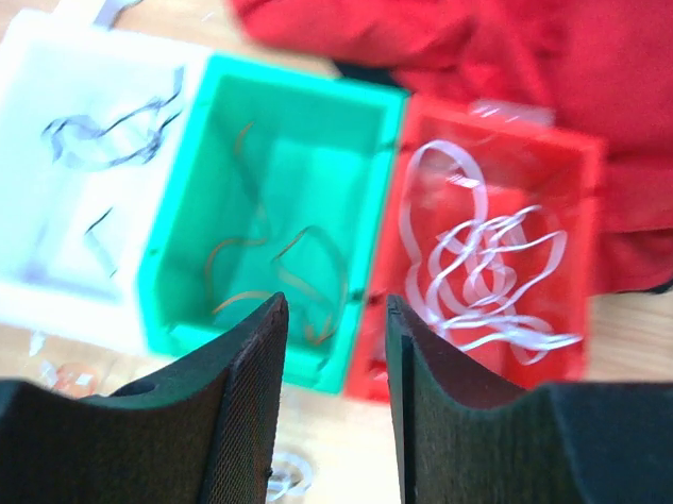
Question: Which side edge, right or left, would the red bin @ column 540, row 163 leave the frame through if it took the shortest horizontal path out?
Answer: Right.

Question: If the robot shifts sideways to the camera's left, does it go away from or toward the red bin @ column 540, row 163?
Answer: Away from.

